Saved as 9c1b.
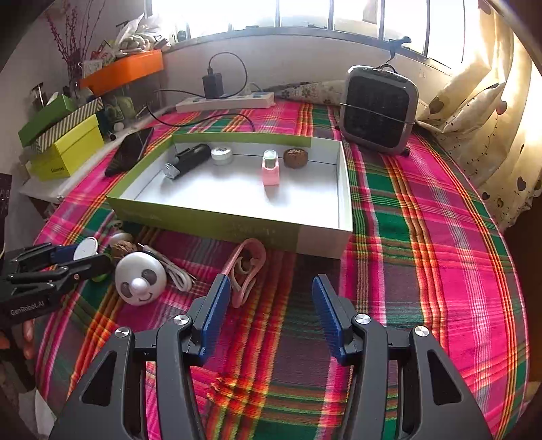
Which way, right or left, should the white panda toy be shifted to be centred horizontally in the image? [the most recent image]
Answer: right
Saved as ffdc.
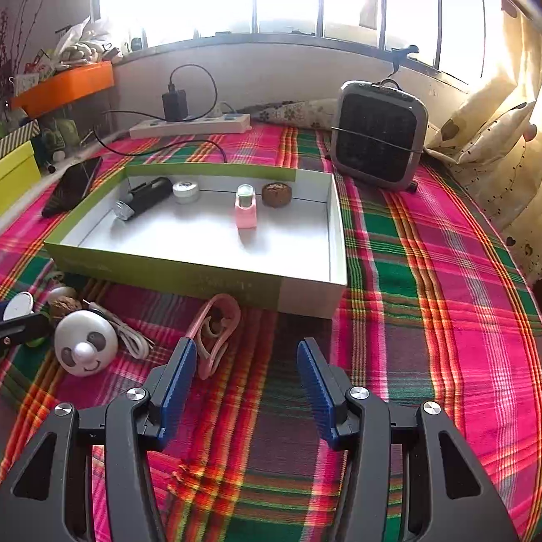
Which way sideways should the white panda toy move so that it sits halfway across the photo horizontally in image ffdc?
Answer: right
